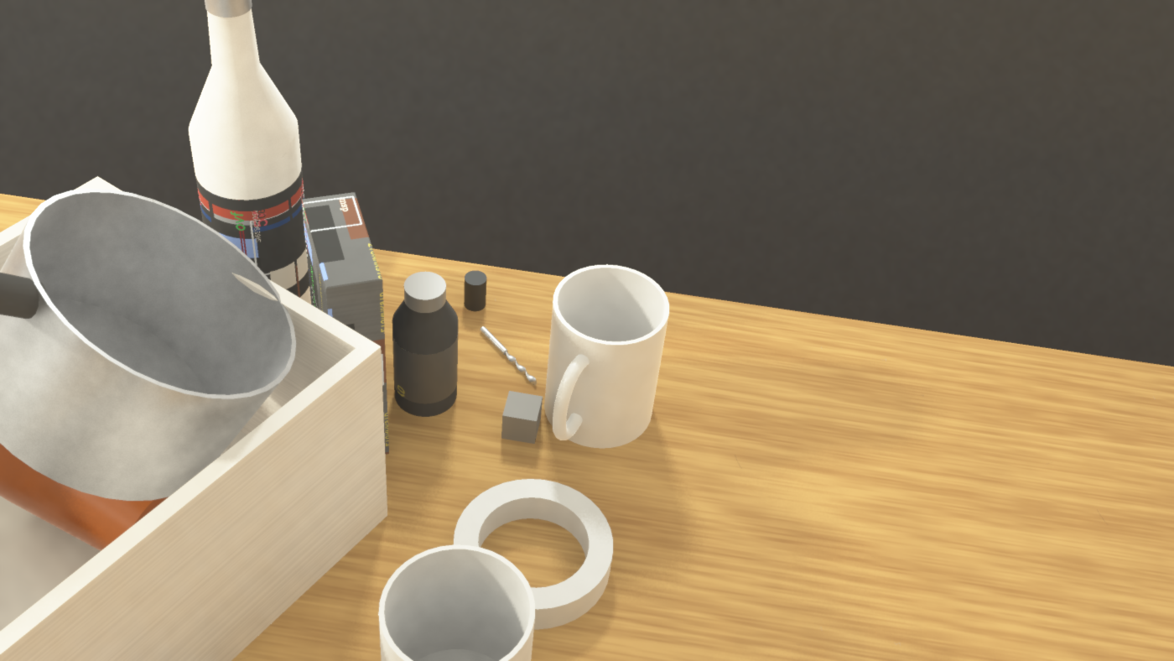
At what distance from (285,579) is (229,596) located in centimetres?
5.4

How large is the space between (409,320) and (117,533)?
9.69 inches

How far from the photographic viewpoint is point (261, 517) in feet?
2.599

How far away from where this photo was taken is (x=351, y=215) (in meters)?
0.897

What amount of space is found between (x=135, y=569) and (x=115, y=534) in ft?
0.436

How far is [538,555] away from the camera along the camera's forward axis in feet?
3.023

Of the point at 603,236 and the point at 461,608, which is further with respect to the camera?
the point at 603,236

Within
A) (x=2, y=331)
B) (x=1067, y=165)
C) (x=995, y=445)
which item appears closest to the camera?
(x=2, y=331)

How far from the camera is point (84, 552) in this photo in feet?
2.918

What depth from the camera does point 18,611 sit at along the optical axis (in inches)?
33.60

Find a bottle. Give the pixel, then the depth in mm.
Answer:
(425, 347), 953 mm

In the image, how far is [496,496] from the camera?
92.6 cm

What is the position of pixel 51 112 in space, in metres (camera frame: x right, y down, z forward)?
(-0.569, -0.231, 1.399)

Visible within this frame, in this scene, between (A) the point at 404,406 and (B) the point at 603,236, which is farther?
(B) the point at 603,236

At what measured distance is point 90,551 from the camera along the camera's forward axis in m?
0.890

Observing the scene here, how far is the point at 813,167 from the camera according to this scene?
1320 mm

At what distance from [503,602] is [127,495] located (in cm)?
23.1

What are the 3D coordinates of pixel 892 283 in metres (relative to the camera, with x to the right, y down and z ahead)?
(0.328, -0.051, 1.410)
